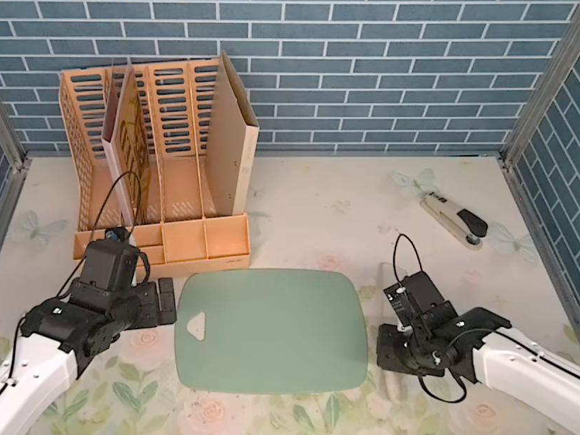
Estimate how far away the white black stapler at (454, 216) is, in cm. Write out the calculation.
Edge pixels: (426, 193), (482, 238)
Real span: about 14.7 cm
Span in pixels = sqrt((482 - 426)^2 + (238 - 193)^2) = 72 px
Focal length: about 520 px
Distance = focal length * real span / span in pixels = 520 * 14.7 / 72 = 106.2 cm
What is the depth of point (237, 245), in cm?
106.9
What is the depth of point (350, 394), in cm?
87.4
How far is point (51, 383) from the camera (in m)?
0.521
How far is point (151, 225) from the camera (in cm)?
98.4
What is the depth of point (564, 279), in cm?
108.1
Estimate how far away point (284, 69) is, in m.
1.086
